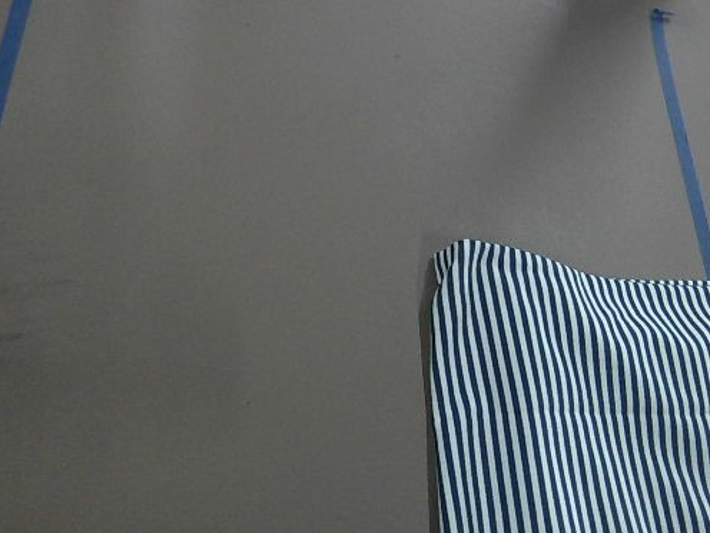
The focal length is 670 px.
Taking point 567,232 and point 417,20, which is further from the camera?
point 417,20

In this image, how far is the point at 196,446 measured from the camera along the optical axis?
29.7 cm

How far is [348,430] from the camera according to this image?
1.016 feet

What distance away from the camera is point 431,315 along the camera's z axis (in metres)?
0.339

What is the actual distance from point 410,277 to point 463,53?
6.20 inches

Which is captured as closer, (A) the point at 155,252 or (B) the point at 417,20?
(A) the point at 155,252

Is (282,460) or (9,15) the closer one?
(282,460)

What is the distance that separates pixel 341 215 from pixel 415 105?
0.288 ft

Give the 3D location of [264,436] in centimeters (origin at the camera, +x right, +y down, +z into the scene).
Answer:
(-4.0, 7.6, 30.3)

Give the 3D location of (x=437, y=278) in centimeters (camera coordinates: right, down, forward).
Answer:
(4.3, 0.6, 34.7)

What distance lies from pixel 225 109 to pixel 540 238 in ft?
0.615

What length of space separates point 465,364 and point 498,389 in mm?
20

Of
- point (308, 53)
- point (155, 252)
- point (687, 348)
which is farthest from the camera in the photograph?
point (308, 53)

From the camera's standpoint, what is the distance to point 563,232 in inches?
14.60

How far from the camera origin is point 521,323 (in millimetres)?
341

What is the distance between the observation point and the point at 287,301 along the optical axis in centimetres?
32.9

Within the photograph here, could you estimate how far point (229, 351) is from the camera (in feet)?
1.034

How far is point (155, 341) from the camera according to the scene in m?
0.312

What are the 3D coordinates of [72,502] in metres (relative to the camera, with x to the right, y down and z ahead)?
(-0.115, 0.096, 0.281)

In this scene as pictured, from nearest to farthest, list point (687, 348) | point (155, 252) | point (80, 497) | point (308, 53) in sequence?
point (80, 497), point (155, 252), point (687, 348), point (308, 53)

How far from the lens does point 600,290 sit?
0.359 m

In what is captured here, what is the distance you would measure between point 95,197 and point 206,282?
71 millimetres

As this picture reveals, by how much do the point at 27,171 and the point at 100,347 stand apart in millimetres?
98
